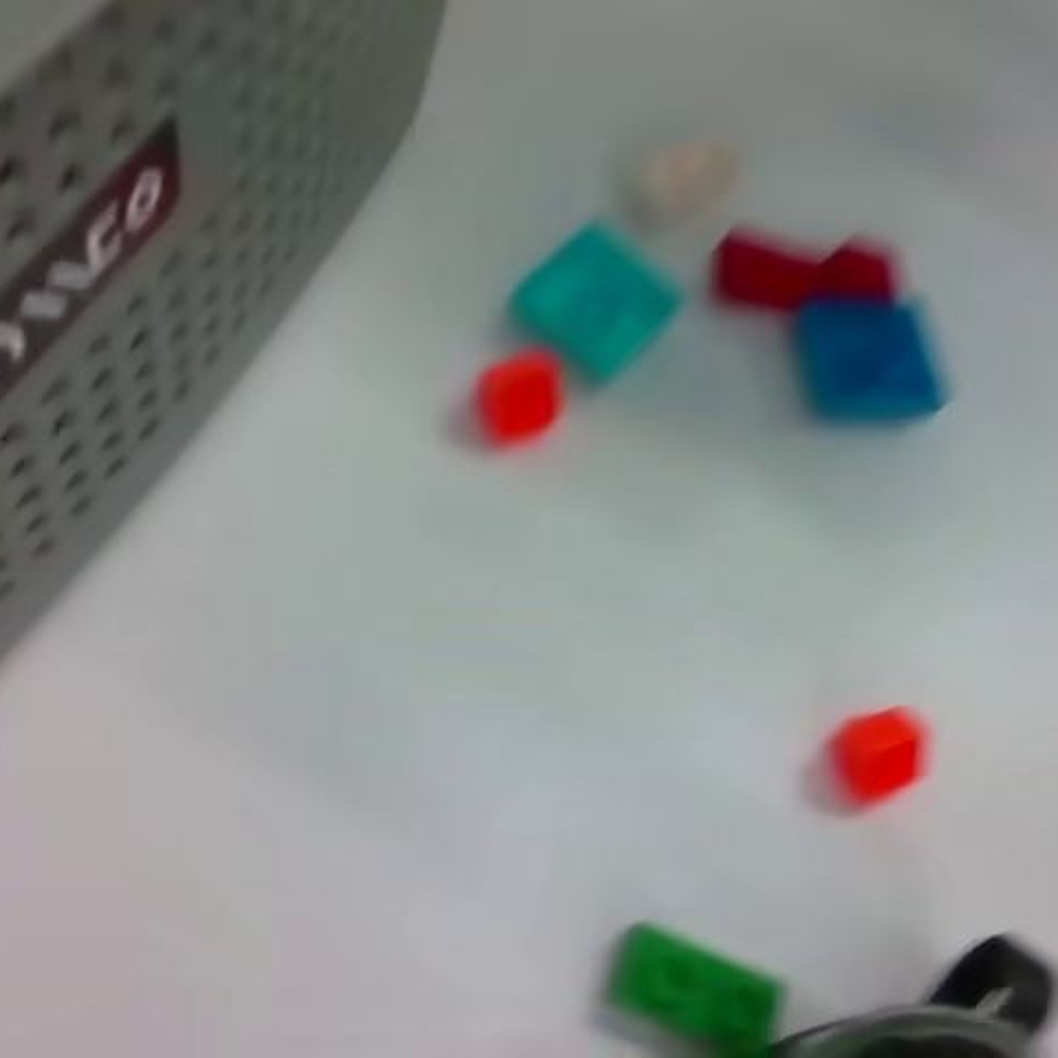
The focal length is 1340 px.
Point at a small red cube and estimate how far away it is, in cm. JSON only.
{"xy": [878, 750], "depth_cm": 28.8}
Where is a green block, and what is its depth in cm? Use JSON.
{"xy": [594, 298], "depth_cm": 32.7}
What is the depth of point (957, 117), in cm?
39.8
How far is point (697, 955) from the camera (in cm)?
26.2
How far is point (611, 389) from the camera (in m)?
0.33
